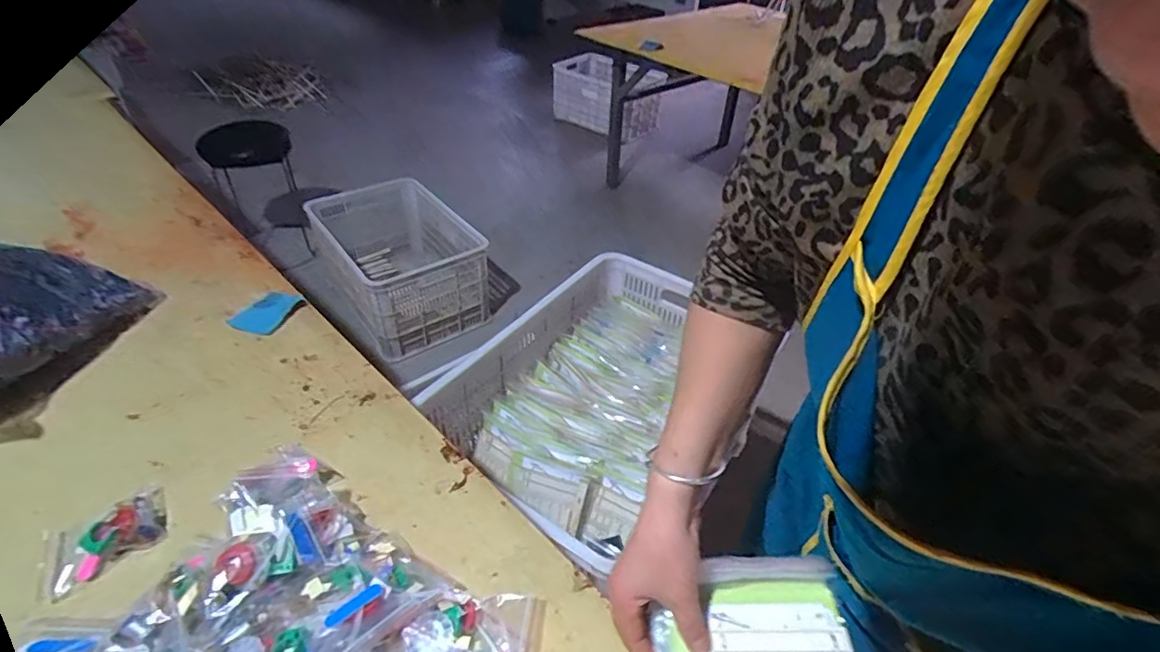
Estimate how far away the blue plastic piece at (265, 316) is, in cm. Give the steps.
Edges: (242, 331), (300, 294)
True size: about 10.3 cm
Apparent size = sqrt((300 - 242)^2 + (331 - 294)^2) = 69 px
Focal length: about 550 px
Depth = focal length * true size / apparent size = 550 * 10.3 / 69 = 82.1 cm
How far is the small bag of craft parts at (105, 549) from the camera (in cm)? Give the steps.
Edges: (48, 575), (166, 505)
True size: about 13.4 cm
Apparent size = sqrt((166 - 48)^2 + (575 - 505)^2) = 137 px
Depth = focal length * true size / apparent size = 550 * 13.4 / 137 = 53.8 cm
